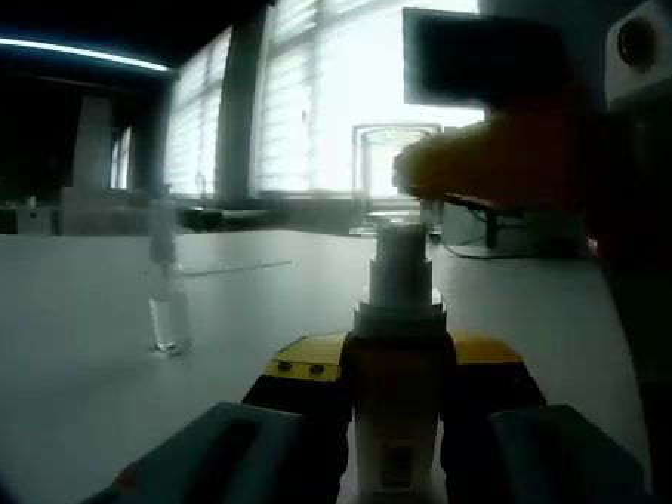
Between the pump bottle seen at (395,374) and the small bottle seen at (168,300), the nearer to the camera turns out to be the pump bottle.
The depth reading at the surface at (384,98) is 1.481 metres.
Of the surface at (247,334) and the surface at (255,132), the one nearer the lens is the surface at (247,334).
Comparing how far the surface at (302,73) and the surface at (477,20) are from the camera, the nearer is the surface at (477,20).
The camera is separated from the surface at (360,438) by 0.102 metres.
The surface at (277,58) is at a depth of 2.060 metres.
